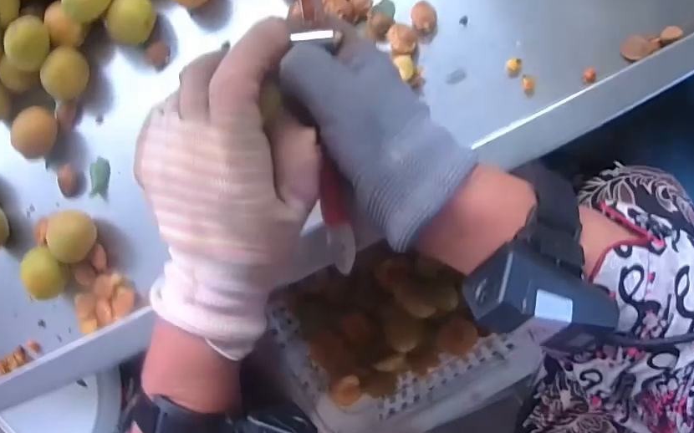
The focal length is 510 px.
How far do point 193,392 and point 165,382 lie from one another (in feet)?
0.058

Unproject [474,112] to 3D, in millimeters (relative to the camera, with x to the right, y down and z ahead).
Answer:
(93, -76, 362)

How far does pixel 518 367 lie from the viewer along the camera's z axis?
477 millimetres

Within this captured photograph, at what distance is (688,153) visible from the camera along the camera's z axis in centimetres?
49.0

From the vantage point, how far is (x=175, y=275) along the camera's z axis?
25.3 cm

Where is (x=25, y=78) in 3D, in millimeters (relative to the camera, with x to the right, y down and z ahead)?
(-286, -106, 371)

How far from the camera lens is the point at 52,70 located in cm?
36.2

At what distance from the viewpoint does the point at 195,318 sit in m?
0.246

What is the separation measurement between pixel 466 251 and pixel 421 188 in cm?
4.3

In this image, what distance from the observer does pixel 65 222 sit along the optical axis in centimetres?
36.1

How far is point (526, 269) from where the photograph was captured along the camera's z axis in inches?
7.72

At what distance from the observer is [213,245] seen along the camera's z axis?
23.4cm

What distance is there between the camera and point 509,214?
0.743 feet

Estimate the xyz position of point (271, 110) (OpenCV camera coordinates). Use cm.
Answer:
(-3.5, -4.8, 22.8)
